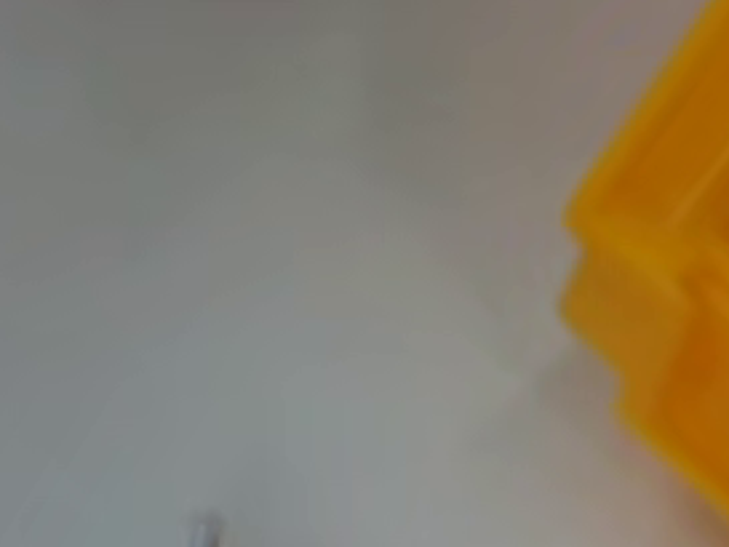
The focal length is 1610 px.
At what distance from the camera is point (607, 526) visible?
221mm

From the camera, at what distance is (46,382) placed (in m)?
0.222

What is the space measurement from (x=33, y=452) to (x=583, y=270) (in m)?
0.083

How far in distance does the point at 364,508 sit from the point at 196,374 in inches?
1.19

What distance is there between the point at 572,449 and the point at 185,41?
3.35 inches

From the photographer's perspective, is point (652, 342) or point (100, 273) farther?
point (100, 273)

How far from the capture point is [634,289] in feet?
0.568

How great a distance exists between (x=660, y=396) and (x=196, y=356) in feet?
0.229

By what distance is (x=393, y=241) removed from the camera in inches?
9.32

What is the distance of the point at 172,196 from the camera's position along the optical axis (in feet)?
0.775

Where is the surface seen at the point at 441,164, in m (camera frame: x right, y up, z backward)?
(0.012, 0.016, -0.243)

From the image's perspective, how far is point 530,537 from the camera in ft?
0.721

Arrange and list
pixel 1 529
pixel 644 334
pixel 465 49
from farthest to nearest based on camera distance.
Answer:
1. pixel 465 49
2. pixel 1 529
3. pixel 644 334

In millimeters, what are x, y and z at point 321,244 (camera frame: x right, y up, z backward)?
(-6, 4, -236)

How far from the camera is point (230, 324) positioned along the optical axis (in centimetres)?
22.9

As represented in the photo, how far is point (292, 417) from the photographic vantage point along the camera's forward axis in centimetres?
22.4

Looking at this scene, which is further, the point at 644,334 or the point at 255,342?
the point at 255,342

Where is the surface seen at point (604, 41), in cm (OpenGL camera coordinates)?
(3.7, 3.6, -25.5)

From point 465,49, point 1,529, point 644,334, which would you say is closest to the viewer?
point 644,334

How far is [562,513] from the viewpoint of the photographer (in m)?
0.222

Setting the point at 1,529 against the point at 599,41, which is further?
the point at 599,41

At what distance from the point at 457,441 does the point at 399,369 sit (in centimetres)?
1.3

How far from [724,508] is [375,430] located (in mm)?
54
